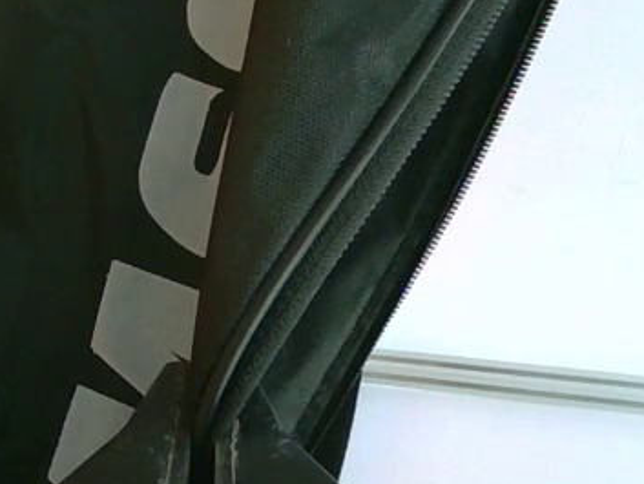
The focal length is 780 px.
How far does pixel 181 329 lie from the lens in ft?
0.59

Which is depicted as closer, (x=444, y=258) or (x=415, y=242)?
(x=415, y=242)

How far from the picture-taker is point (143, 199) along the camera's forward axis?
0.19m

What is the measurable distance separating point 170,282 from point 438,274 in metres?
0.70

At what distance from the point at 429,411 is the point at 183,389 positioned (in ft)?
2.61

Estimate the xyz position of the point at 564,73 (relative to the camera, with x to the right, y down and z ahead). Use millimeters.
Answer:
(203, -143, 716)

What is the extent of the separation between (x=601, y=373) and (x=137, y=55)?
2.657 feet

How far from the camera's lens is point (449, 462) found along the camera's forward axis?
828mm

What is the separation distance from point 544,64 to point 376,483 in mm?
430

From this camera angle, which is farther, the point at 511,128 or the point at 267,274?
the point at 511,128

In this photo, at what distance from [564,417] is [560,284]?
14.7cm

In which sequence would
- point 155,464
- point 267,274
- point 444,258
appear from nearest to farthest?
1. point 155,464
2. point 267,274
3. point 444,258

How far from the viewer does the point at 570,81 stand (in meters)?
0.72

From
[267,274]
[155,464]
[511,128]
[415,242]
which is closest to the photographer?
[155,464]

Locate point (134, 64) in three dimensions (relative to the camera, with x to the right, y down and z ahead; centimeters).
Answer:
(-4.7, -4.4, 19.2)

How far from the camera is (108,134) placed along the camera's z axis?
0.19 m

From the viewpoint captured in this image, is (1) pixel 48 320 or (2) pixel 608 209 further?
(2) pixel 608 209

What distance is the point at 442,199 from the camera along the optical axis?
15.2cm

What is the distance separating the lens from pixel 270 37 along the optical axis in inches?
4.97

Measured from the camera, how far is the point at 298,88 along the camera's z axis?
0.402ft

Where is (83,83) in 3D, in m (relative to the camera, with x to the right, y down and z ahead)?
(-0.060, -0.040, 0.190)

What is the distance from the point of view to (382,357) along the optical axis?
3.075ft

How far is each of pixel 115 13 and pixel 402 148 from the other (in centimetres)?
10.4
